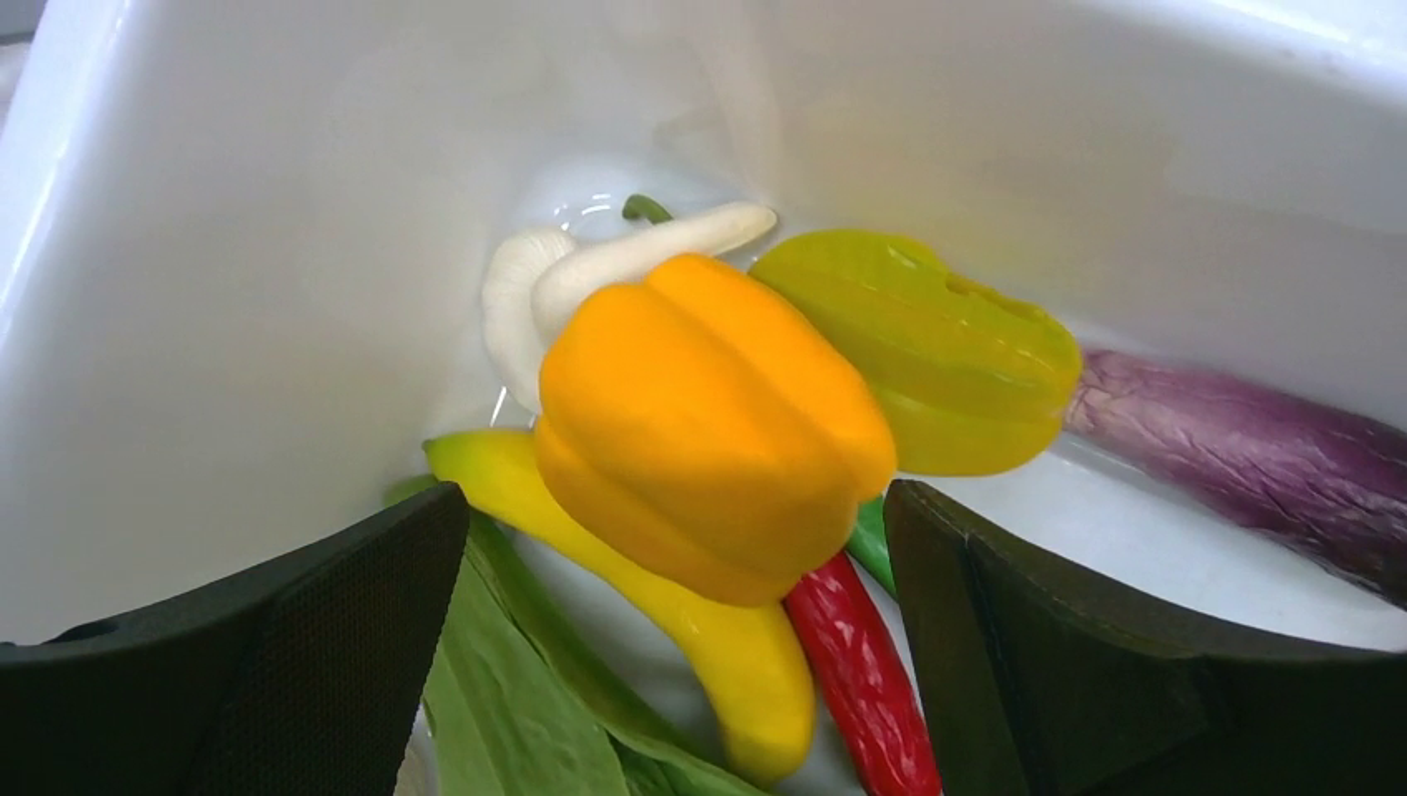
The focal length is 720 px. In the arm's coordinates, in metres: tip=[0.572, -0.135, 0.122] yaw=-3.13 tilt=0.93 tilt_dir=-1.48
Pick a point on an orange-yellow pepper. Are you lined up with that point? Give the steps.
Orange-yellow pepper: at (715, 443)
Where the gripper would land if it went straight down: (683, 492)
Gap right in the image ≈ 0.007 m
Gap up in the image ≈ 0.011 m
Image right, in the arm's axes = (cos(yaw), sin(yaw)) = (cos(-3.13), sin(-3.13)) = (-1.000, -0.012)
Image up, in the arm's axes = (-sin(yaw), cos(yaw)) = (0.012, -1.000)
Move = gap right * image right + gap up * image up = 0.007 * (-1.000, -0.012) + 0.011 * (0.012, -1.000) = (-0.007, -0.011) m
Goal = tip + move = (0.572, -0.135) + (-0.007, -0.011) = (0.565, -0.146) m
Distance to move = sqrt((-0.007)^2 + (-0.011)^2) = 0.013 m
Lined up (within 0.02 m)? 0.013 < 0.02, so yes
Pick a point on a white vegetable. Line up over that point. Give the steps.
White vegetable: at (725, 228)
Where the gripper would land if it went straight down: (683, 492)
Gap right in the image ≈ 0.006 m
Gap up in the image ≈ 0.075 m
Image right, in the arm's axes = (cos(yaw), sin(yaw)) = (cos(-3.13), sin(-3.13)) = (-1.000, -0.012)
Image up, in the arm's axes = (-sin(yaw), cos(yaw)) = (0.012, -1.000)
Move = gap right * image right + gap up * image up = 0.006 * (-1.000, -0.012) + 0.075 * (0.012, -1.000) = (-0.005, -0.075) m
Goal = tip + move = (0.572, -0.135) + (-0.005, -0.075) = (0.567, -0.210) m
Distance to move = sqrt((-0.005)^2 + (-0.075)^2) = 0.075 m
Lined up before moving (within 0.02 m)? 0.075 >= 0.02, so no
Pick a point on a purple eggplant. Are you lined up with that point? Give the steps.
Purple eggplant: at (1286, 463)
Where the gripper would land if it went straight down: (683, 492)
Gap right in the image ≈ 0.158 m
Gap up in the image ≈ 0.004 m
Image right, in the arm's axes = (cos(yaw), sin(yaw)) = (cos(-3.13), sin(-3.13)) = (-1.000, -0.012)
Image up, in the arm's axes = (-sin(yaw), cos(yaw)) = (0.012, -1.000)
Move = gap right * image right + gap up * image up = 0.158 * (-1.000, -0.012) + 0.004 * (0.012, -1.000) = (-0.158, -0.006) m
Goal = tip + move = (0.572, -0.135) + (-0.158, -0.006) = (0.414, -0.141) m
Distance to move = sqrt((-0.158)^2 + (-0.006)^2) = 0.158 m
Lined up (within 0.02 m)? 0.158 >= 0.02, so no
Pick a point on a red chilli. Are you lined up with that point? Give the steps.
Red chilli: at (856, 667)
Where the gripper would land if it went straight down: (683, 492)
Gap right in the image ≈ 0.043 m
Gap up in the image ≈ -0.058 m
Image right, in the arm's axes = (cos(yaw), sin(yaw)) = (cos(-3.13), sin(-3.13)) = (-1.000, -0.012)
Image up, in the arm's axes = (-sin(yaw), cos(yaw)) = (0.012, -1.000)
Move = gap right * image right + gap up * image up = 0.043 * (-1.000, -0.012) + (-0.058) * (0.012, -1.000) = (-0.044, 0.057) m
Goal = tip + move = (0.572, -0.135) + (-0.044, 0.057) = (0.528, -0.078) m
Distance to move = sqrt((-0.044)^2 + 0.057^2) = 0.072 m
Lined up (within 0.02 m)? 0.072 >= 0.02, so no
